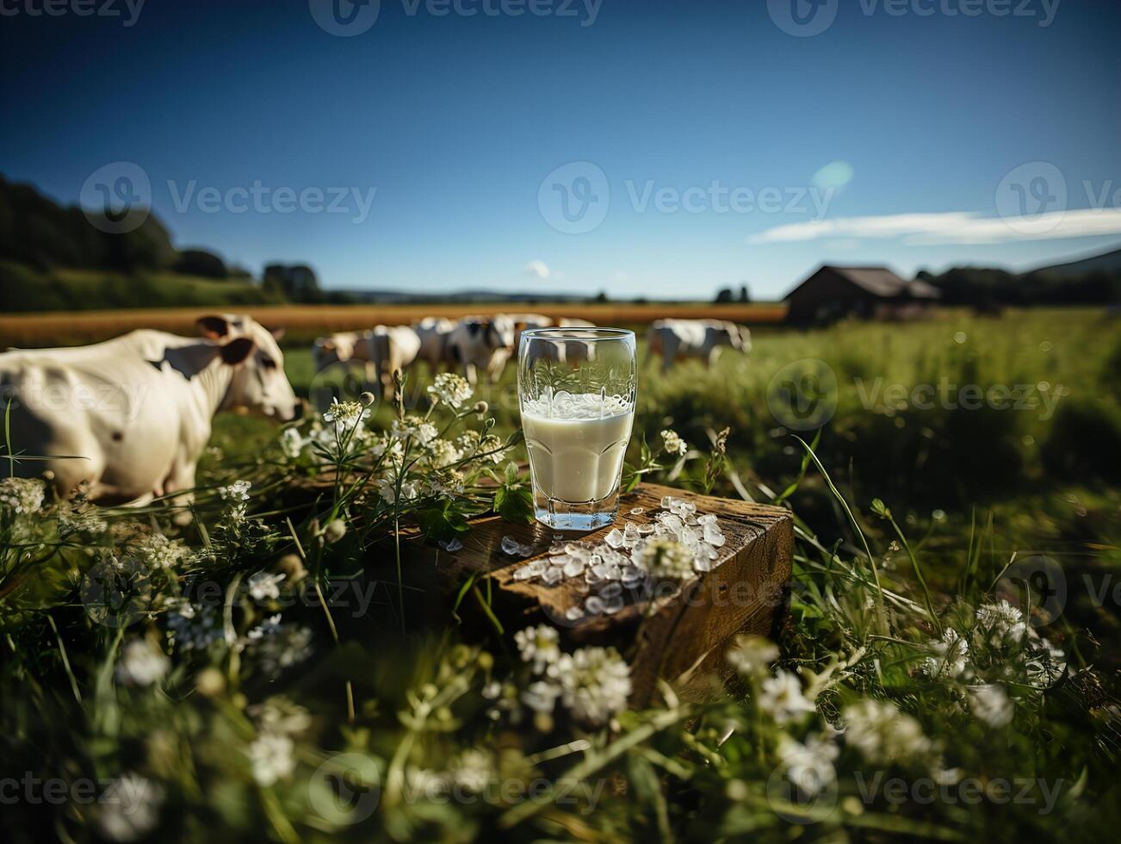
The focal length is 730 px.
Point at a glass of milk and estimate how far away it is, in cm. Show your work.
Pixel: (576, 422)
Opposite edges: (574, 529), (576, 327)
Apparent size = √((576 − 574)² + (529 − 327)²) = 202 px
Physical size ≈ 14.4 cm
Distance = focal length × physical size ÷ apparent size = 730 × 14.4 ÷ 202 = 52.0 cm
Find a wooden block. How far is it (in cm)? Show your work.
Pixel: (650, 612)
Opposite edges: (411, 582), (785, 588)
Apparent size = √((785 − 411)² + (588 − 582)²) = 374 px
Physical size ≈ 25.3 cm
Distance = focal length × physical size ÷ apparent size = 730 × 25.3 ÷ 374 = 49.4 cm
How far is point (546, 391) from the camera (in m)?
0.525
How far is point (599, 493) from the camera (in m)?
0.534
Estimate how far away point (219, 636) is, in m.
0.441
